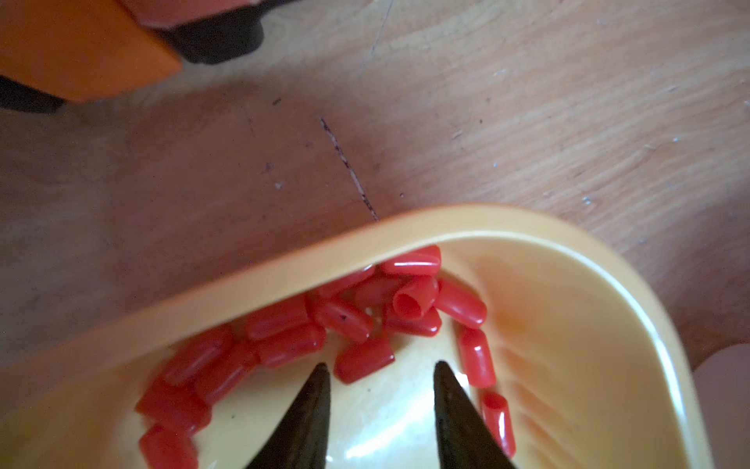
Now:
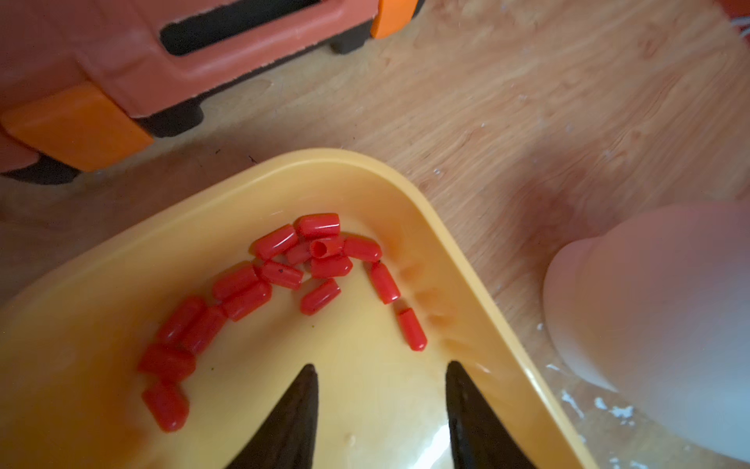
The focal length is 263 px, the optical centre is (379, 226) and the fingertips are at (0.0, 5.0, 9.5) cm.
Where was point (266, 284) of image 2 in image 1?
[320, 330]
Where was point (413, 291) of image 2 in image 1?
[514, 376]
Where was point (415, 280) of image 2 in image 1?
[526, 366]
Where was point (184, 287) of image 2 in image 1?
[215, 317]
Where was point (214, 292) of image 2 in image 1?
[250, 327]
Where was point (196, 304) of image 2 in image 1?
[224, 339]
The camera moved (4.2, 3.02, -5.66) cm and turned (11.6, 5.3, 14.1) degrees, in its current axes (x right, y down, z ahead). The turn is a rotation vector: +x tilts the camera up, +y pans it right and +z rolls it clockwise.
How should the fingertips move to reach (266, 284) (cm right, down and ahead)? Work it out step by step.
Match in image 1: (320, 330)
Lens distortion: small
Without the rotation = (320, 330) rotated by (-11.6, -5.3, -14.1) degrees = (324, 418)
Disparity in y = 418 - 284 = 134 px
Pixels from centre = 418 - 226 = 192 px
Depth = (focal length * move down - pixels from centre * move ahead) / disparity = (263 * 3.02 - 192 * (-5.66)) / 134 = (794.26 - (-1086.72)) / 134 = 1880.98 / 134 = 14.0 cm
Right of the camera: about -6.0 cm
Down from the camera: about 2.9 cm
From the fingertips = (right, down, depth) - fingertips = (-6.0, 2.9, 14.0) - (0.0, 5.0, 9.5) = (-6.0, -2.1, 4.5) cm
Between the fingers? no
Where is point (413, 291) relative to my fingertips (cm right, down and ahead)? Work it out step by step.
Match in image 1: (514, 376)
Lens distortion: small
Without the rotation = (514, 376) rotated by (-11.6, -5.3, -14.1) degrees = (541, 405)
Disparity in x = 541 - 413 = 128 px
Pixels from centre = 541 - 379 = 162 px
Depth = (focal length * move right - pixels from centre * move ahead) / disparity = (263 * 4.2 - 162 * (-5.66)) / 128 = (1104.6 - (-916.92)) / 128 = 2021.52 / 128 = 15.8 cm
Right of the camera: about 2.0 cm
Down from the camera: about 3.6 cm
From the fingertips = (right, down, depth) - fingertips = (2.0, 3.6, 15.8) - (0.0, 5.0, 9.5) = (2.0, -1.4, 6.3) cm
Between the fingers? no
